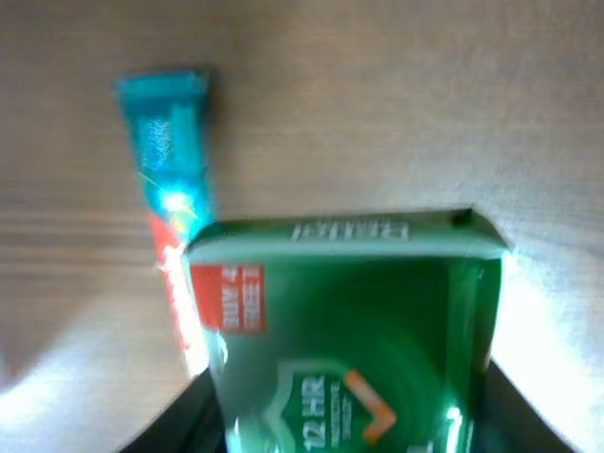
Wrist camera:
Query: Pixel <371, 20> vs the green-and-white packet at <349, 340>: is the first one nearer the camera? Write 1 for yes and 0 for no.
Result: 0
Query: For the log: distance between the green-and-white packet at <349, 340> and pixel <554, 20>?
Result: 16.1 cm
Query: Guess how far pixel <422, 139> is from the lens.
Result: 17.1 cm
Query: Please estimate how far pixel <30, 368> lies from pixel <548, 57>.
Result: 29.0 cm
